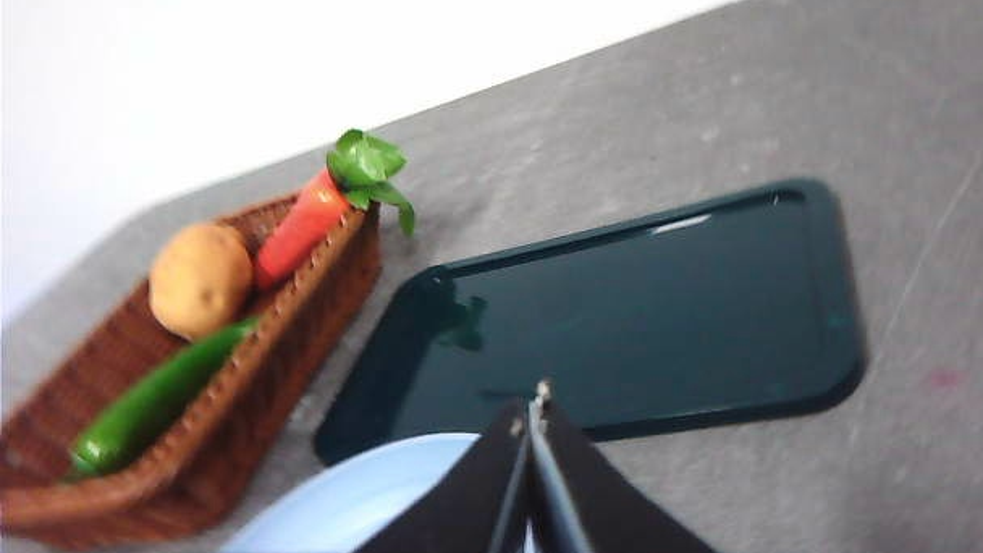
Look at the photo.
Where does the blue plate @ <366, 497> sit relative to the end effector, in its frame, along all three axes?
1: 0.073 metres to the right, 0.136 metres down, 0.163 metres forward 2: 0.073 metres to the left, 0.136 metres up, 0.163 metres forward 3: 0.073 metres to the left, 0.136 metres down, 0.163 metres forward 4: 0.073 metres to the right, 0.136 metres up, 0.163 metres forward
3: 0.073 metres to the left, 0.136 metres down, 0.163 metres forward

